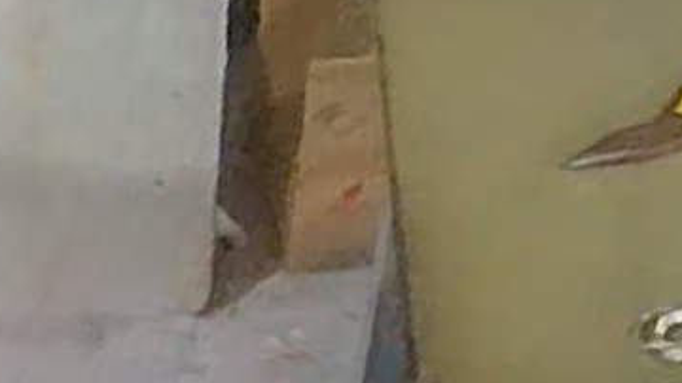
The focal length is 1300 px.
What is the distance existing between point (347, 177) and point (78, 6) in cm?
36.4

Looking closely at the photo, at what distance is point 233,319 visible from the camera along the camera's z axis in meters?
1.431

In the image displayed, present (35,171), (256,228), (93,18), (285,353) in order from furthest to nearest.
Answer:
(256,228), (285,353), (35,171), (93,18)

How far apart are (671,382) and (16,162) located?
92.4cm

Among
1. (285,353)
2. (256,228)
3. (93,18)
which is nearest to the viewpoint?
(93,18)

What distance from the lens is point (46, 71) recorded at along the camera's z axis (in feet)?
3.911

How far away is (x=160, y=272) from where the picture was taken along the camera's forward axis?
1.321 m

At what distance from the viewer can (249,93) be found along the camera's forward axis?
4.905 ft

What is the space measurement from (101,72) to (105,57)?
1.8 cm

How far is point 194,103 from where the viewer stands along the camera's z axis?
1.205 metres

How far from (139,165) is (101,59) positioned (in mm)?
122

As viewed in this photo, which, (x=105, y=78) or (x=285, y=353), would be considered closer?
(x=105, y=78)

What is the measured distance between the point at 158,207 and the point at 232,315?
0.665 ft

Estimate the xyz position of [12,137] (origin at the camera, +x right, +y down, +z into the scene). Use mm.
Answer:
(-320, -54, 1247)

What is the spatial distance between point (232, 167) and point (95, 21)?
1.327 feet

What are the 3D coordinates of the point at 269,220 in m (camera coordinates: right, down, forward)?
(-0.084, 0.035, 1.543)

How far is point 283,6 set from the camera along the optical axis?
1.439 meters

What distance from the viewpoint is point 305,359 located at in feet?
4.609

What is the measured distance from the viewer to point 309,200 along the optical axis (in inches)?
56.19

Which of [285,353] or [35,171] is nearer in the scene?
[35,171]

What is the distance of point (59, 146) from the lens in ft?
4.094

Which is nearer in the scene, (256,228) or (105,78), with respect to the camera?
(105,78)

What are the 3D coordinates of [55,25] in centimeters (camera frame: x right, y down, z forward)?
(-25.5, -15.0, 115.5)
